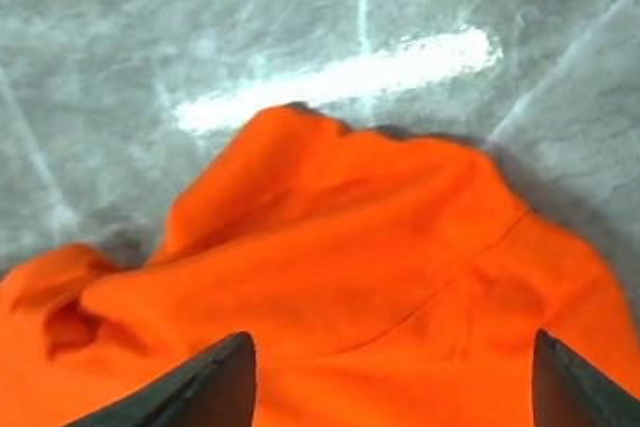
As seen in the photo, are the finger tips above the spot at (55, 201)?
No.

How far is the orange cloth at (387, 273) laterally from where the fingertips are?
0.004 m to the left.

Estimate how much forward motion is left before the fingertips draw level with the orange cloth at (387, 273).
~0.059 m.

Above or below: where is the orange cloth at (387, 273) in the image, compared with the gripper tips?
Above.

